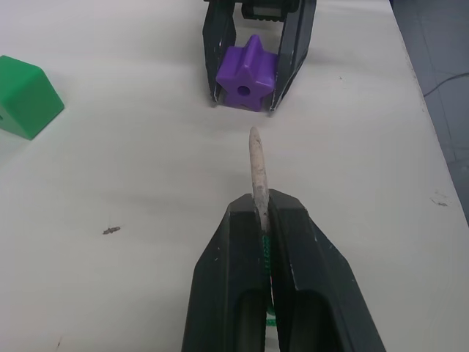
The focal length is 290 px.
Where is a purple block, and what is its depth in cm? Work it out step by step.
Location: (247, 73)
Opposite edges: (240, 107), (254, 35)
Span in the image = √((254 - 240)² + (107 - 35)²) = 73 px
Real span ≈ 4.0 cm
Depth = focal length × real span / span in the image = 290 × 4.0 / 73 = 15.9 cm
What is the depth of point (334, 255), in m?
0.067
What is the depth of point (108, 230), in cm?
13.0
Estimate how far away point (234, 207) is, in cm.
8.3
